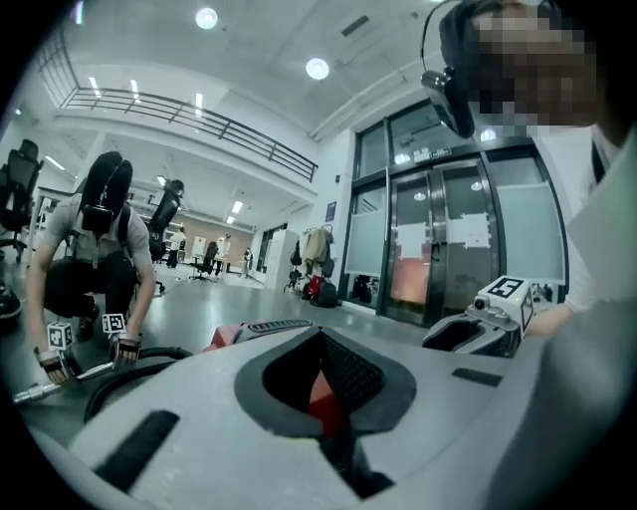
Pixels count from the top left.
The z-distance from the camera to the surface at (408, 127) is 2.53 m.
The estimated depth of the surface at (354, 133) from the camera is 3.63 m.
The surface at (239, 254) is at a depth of 7.19 m.
